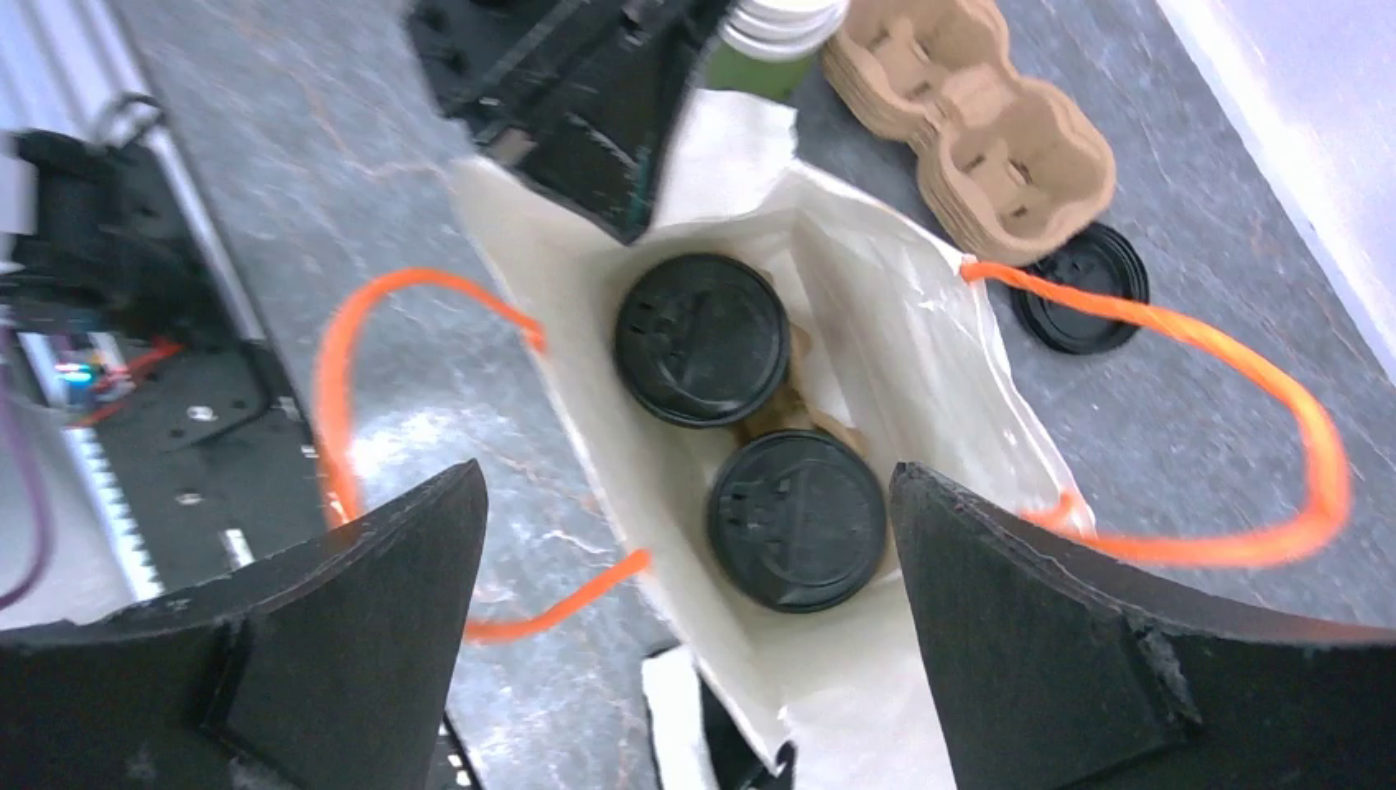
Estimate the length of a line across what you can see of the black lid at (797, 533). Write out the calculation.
Physical span ≈ 8.5 cm
Opposite edges: (797, 432), (797, 611)
Span in pixels = 611 − 432 = 179 px
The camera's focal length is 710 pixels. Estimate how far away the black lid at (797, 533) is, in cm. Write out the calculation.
Distance = focal length × physical span / span in pixels = 710 × 8.5 / 179 = 33.7 cm
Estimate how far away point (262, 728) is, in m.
0.072
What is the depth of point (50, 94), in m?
0.470
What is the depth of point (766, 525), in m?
0.341
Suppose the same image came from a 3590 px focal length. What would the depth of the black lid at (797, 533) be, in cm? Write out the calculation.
Distance = focal length × physical span / span in pixels = 3590 × 8.5 / 179 = 170.5 cm
